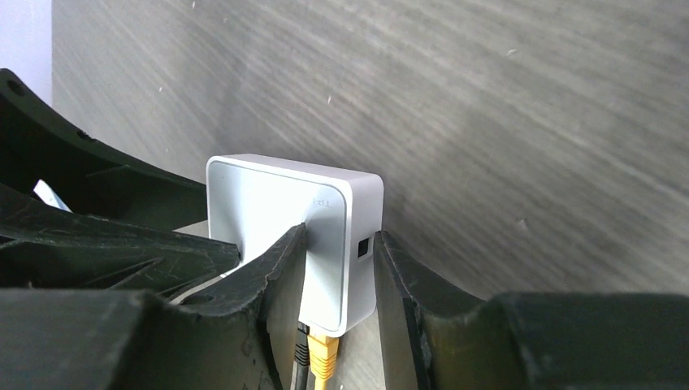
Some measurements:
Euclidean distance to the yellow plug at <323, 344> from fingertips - 6 cm
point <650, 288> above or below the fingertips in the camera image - below
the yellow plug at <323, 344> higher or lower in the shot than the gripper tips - lower
